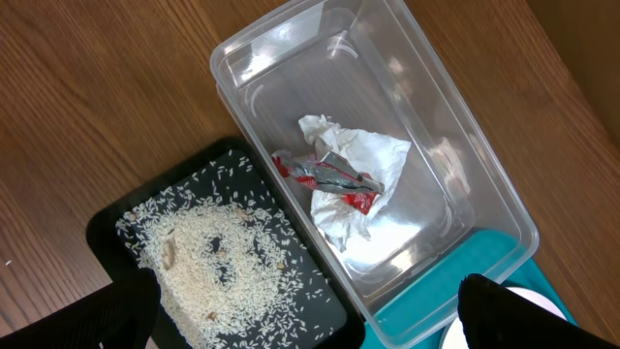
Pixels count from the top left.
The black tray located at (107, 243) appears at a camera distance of thirteen inches.
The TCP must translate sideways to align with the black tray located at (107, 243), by nine inches left.
